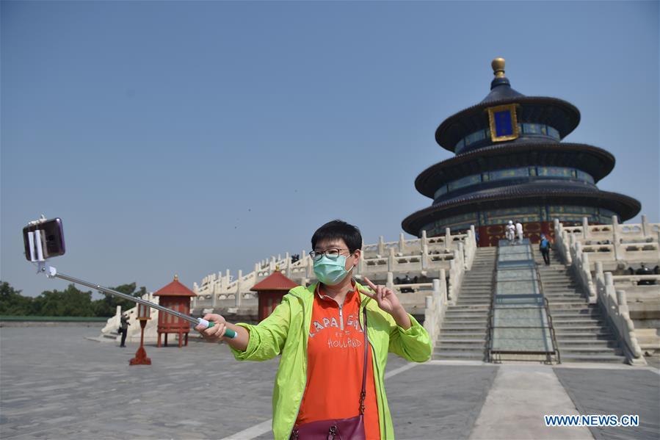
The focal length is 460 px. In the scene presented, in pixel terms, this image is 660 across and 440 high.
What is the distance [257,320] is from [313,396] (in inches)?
648

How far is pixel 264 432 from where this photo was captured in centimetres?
524

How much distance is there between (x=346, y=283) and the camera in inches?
105

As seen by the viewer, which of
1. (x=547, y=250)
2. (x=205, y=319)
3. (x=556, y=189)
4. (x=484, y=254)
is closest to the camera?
(x=205, y=319)

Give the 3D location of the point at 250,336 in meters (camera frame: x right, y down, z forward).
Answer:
(-0.40, 0.58, 2.30)

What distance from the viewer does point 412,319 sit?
2682 mm

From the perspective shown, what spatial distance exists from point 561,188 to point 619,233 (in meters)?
11.1

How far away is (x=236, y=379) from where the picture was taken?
9.65 meters

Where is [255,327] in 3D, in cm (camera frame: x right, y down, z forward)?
(-38, 55, 237)

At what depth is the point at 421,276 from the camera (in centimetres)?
1905

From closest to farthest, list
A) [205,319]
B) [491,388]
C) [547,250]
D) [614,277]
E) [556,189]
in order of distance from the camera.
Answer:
[205,319] → [491,388] → [614,277] → [547,250] → [556,189]

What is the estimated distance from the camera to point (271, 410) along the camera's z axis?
6480mm

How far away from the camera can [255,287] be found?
53.3ft

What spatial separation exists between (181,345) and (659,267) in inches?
693

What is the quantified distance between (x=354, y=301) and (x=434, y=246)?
22000 millimetres

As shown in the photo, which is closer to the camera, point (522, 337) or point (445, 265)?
point (522, 337)

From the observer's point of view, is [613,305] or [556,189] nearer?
[613,305]

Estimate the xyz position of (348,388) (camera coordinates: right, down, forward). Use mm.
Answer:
(94, 858, 2357)

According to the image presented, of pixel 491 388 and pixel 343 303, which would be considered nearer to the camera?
pixel 343 303

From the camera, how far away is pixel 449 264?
18656 millimetres

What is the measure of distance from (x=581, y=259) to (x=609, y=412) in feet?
34.6

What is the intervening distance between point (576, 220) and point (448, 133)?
548 inches

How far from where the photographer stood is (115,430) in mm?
5359
